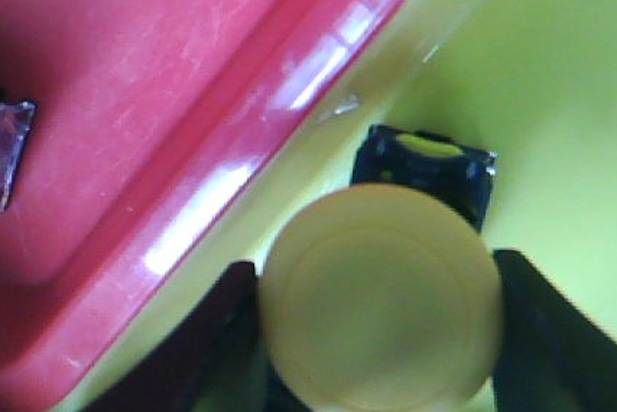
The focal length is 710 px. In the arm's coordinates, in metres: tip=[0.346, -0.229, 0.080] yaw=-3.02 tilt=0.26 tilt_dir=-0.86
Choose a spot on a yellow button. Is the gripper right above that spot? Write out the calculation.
Yellow button: pixel (380, 284)
Where the gripper would land: (381, 313)
Gap right in the picture ≈ 0.002 m
Gap up in the picture ≈ 0.010 m
Picture right, in the arm's axes = (cos(yaw), sin(yaw)) = (cos(-3.02), sin(-3.02)) = (-0.993, -0.121)
Picture up, in the arm's axes = (-sin(yaw), cos(yaw)) = (0.121, -0.993)
Move = gap right · picture right + gap up · picture up = 0.002 · (-0.993, -0.121) + 0.010 · (0.121, -0.993) = (-0.001, -0.010) m
Target = tip + move = (0.346, -0.229) + (-0.001, -0.010) = (0.345, -0.239) m
Distance to move = √((-0.001)² + (-0.010)²) = 0.010 m
Lined up (within 0.02 m)? 0.010 < 0.02, so yes
